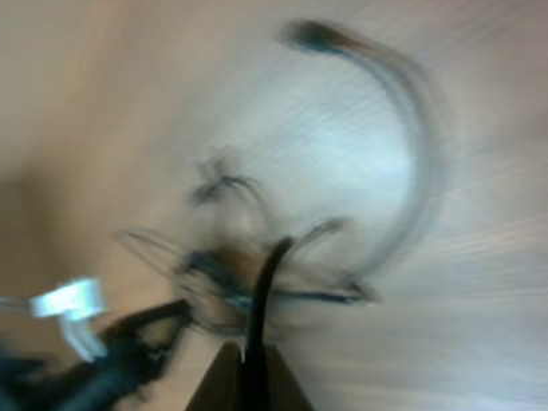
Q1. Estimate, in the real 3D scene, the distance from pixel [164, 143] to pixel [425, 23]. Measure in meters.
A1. It's about 0.293 m.

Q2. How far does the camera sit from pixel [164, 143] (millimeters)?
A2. It's about 444 mm away.

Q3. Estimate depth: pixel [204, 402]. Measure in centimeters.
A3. That's 6.5 cm.

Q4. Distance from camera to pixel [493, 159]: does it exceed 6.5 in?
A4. Yes

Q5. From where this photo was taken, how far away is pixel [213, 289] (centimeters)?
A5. The camera is 44.5 cm from pixel [213, 289].

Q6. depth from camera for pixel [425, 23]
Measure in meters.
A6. About 0.223 m from the camera.

